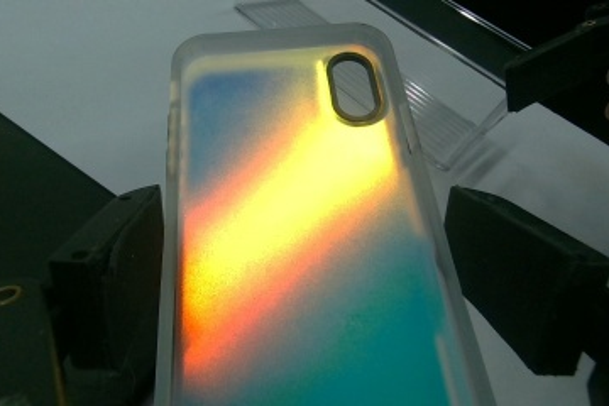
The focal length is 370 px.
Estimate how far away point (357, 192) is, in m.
0.09
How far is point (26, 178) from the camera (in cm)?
16.5
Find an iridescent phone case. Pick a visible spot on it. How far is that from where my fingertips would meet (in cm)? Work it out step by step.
Where the fingertips would meet: at (298, 209), depth ≈ 11.2 cm
Iridescent phone case: at (313, 317), depth ≈ 8.2 cm
Ahead = object depth - fingertip depth = 8.2 - 11.2 = -3.0 cm
Right of the fingertips ≈ 0.1 cm
Down from the fingertips ≈ 2.3 cm
Total distance = √(ahead² + right² + down²) = √((-3.0)² + 0.1² + 2.3²) = 3.8 cm
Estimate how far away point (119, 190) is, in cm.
18.8
